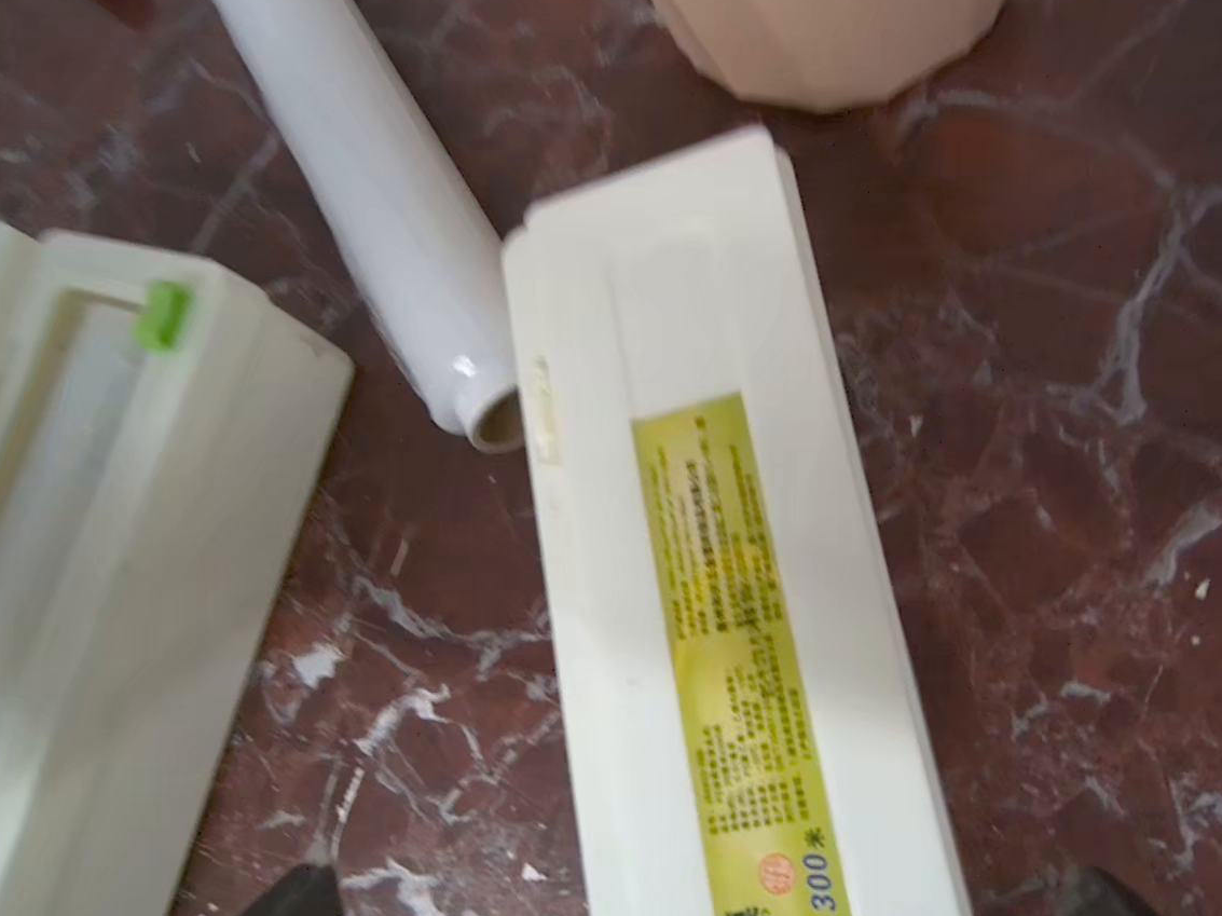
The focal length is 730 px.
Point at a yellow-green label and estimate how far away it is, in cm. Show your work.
Position in the image: (743, 684)
Edge pixels: (693, 780), (818, 758)
Apparent size = sqrt((818 - 693)^2 + (780 - 758)^2) = 127 px
Physical size ≈ 2.9 cm
Depth = focal length * physical size / apparent size = 730 * 2.9 / 127 = 16.7 cm
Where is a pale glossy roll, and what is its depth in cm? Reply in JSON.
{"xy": [351, 151], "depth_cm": 29.2}
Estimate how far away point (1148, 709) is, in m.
0.232
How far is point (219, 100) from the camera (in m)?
0.376
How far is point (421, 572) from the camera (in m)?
0.298
